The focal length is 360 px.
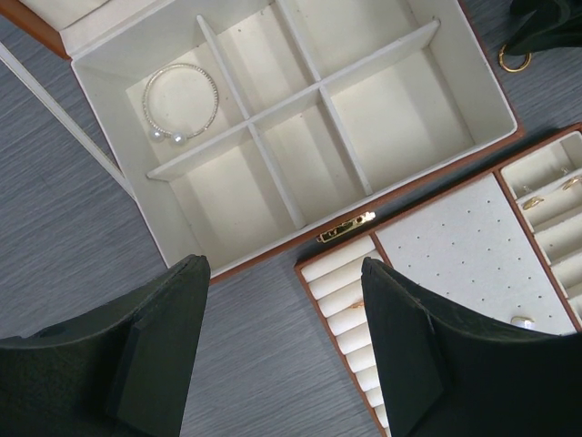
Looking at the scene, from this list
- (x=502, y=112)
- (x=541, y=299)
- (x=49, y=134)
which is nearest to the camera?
(x=502, y=112)

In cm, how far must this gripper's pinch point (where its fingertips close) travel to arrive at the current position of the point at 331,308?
12.0

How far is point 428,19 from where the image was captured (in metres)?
0.232

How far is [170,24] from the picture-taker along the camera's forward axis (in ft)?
0.767

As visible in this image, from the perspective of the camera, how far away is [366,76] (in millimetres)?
254

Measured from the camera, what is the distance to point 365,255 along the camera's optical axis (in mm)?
253

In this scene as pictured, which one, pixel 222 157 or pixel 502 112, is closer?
pixel 502 112

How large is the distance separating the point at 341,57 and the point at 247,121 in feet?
0.285

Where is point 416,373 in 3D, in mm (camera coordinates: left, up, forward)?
(-31, -38, 88)

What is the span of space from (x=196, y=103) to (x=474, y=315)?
0.818 feet

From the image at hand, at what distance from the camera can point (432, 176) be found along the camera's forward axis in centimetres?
20.6

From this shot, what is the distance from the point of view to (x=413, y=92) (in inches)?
10.04

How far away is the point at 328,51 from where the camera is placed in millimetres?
260

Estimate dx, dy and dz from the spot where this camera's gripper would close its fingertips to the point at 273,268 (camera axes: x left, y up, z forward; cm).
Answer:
(1.1, -1.9, 13.1)

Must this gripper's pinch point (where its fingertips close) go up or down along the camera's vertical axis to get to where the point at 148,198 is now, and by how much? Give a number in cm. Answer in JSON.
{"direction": "up", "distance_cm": 3.3}

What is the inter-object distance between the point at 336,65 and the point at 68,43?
178 mm

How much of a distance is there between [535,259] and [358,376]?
0.144 meters

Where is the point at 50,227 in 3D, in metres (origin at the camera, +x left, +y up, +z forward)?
(0.206, -0.006, 0.301)

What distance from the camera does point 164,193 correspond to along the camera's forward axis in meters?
0.262

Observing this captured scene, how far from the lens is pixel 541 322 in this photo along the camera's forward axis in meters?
0.237

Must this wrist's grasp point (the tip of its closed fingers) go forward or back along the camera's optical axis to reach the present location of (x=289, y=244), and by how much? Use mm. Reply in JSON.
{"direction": "forward", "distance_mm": 70}

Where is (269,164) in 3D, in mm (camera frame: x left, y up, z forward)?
(15, 37, 237)

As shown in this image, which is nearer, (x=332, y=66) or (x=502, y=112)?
(x=502, y=112)

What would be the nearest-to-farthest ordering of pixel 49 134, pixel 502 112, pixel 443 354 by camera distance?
pixel 443 354, pixel 502 112, pixel 49 134

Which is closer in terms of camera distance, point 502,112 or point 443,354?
point 443,354

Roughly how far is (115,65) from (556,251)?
33.7 cm

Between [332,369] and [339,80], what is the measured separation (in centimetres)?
21.4
